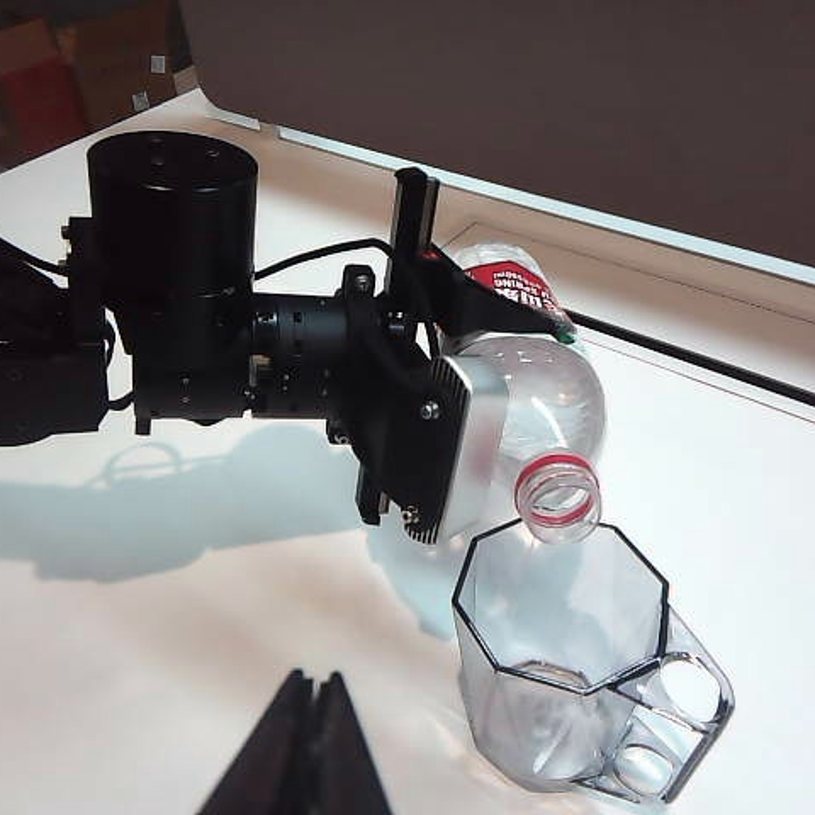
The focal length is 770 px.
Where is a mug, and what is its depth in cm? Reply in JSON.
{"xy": [591, 688], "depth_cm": 26.5}
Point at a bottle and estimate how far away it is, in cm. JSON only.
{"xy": [554, 432], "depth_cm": 30.1}
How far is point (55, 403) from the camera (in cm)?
32.5
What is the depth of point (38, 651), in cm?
40.9
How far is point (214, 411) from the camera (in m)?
0.344
